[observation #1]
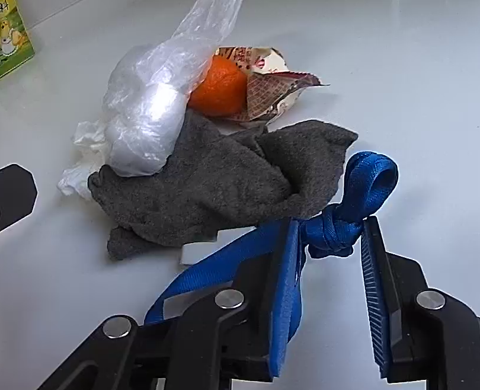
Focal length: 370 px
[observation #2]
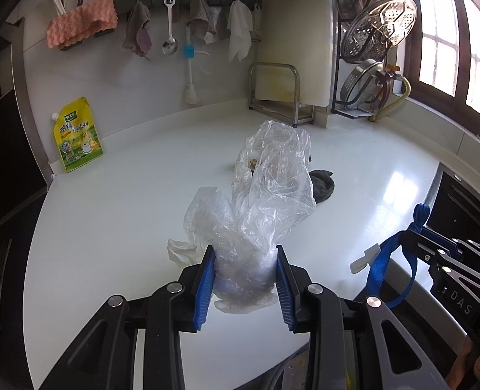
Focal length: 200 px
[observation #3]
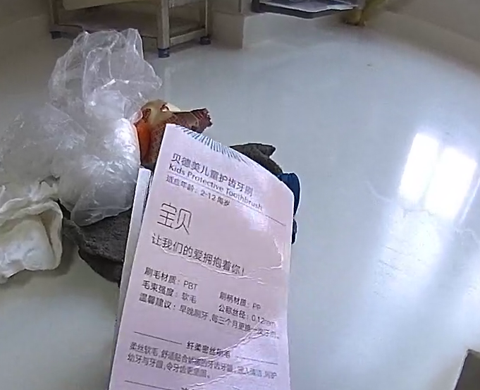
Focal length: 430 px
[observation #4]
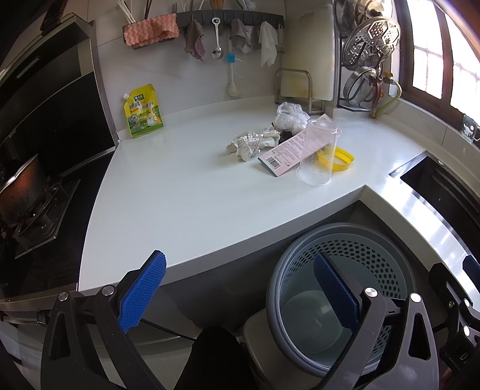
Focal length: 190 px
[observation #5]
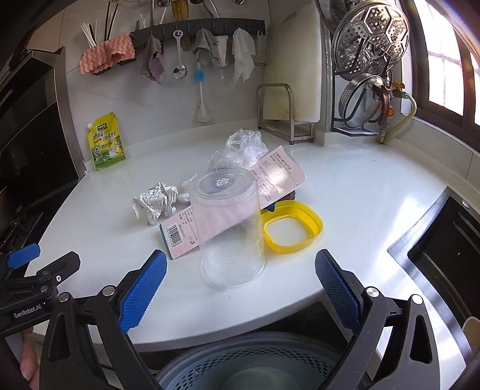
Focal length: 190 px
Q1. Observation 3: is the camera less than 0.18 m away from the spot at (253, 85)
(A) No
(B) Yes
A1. (A)

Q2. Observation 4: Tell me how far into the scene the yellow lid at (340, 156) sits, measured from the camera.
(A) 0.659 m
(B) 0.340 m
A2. (B)

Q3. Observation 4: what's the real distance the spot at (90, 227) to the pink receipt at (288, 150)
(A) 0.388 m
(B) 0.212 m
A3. (A)

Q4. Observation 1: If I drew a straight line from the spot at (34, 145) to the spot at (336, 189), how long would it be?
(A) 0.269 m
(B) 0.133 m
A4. (A)

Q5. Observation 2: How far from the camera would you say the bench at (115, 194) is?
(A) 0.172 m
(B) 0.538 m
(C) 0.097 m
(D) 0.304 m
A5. (D)

